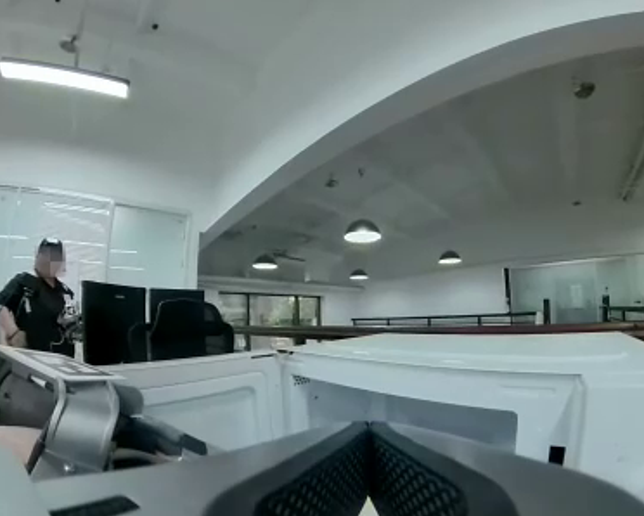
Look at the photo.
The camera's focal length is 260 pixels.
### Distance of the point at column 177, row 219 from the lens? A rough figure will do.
That's 3.20 metres.

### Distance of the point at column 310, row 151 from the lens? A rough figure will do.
That's 1.76 metres.

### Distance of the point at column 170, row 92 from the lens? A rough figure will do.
That's 2.87 metres.

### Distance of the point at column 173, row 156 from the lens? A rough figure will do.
That's 3.20 metres.

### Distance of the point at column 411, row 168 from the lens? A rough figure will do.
That's 3.79 metres.

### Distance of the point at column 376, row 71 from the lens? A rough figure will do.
That's 1.38 metres.

